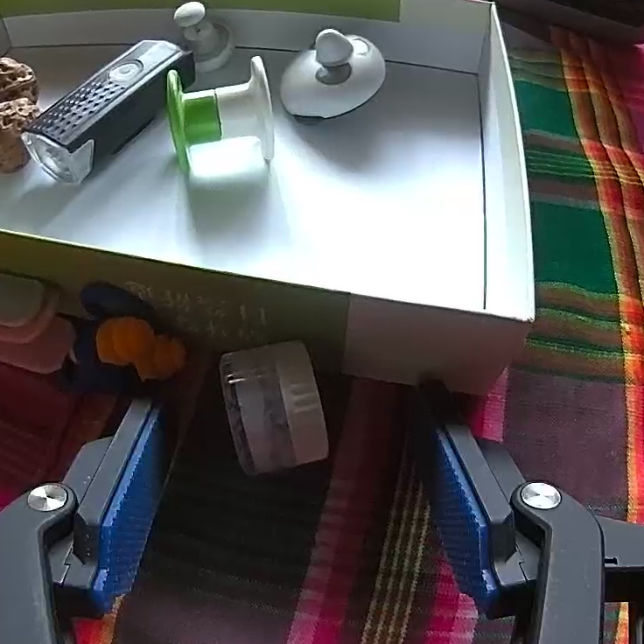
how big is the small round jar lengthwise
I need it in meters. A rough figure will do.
approx. 0.03m
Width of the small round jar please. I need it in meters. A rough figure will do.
approx. 0.02m
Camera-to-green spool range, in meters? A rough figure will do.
approx. 0.16m
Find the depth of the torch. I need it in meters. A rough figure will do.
approx. 0.17m
